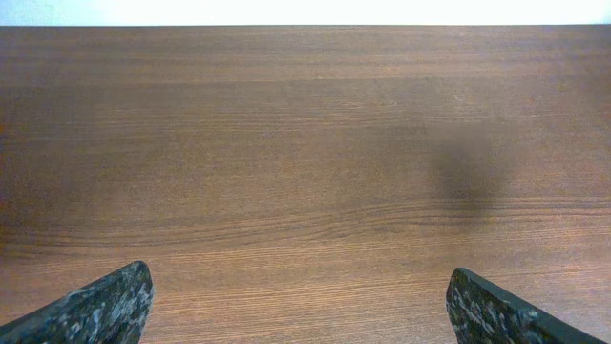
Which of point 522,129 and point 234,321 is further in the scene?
point 522,129

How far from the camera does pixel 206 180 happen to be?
1.374 ft

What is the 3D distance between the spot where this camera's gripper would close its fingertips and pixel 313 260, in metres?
0.29

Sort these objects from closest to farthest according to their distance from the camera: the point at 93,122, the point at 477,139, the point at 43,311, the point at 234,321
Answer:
the point at 43,311 → the point at 234,321 → the point at 93,122 → the point at 477,139

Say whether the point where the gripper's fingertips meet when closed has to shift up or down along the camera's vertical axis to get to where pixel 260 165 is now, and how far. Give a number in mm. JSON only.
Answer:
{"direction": "up", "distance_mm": 43}

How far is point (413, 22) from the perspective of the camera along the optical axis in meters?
0.62

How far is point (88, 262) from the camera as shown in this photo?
35.6cm

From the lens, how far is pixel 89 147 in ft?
1.41

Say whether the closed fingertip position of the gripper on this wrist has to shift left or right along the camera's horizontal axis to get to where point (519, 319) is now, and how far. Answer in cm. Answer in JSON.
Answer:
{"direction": "right", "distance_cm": 4.8}

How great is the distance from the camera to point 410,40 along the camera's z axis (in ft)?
1.97

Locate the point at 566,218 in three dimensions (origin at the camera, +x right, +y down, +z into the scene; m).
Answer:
(0.366, 0.064, 0.431)

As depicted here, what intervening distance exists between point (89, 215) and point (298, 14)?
0.48m

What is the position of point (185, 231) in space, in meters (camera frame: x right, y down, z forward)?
(-0.149, 0.073, 0.382)

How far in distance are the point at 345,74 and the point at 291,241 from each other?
0.31 meters

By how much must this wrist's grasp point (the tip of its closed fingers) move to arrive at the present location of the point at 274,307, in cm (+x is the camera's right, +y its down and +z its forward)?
(-3.5, 11.8, 25.3)

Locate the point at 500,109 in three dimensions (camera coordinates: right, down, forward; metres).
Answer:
(0.333, -0.108, 0.526)

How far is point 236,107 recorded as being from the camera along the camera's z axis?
0.48 m

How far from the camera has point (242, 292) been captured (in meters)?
0.35

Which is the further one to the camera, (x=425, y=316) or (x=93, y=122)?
(x=93, y=122)

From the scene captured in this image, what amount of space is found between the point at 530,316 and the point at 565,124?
0.61 metres

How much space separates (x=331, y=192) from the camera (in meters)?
0.42

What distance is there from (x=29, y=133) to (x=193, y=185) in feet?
0.83

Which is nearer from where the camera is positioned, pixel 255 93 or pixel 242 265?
pixel 242 265

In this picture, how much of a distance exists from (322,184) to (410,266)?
0.500ft

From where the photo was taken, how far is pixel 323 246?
386mm

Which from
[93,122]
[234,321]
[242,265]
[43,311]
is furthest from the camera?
[93,122]

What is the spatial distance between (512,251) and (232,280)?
0.36 m
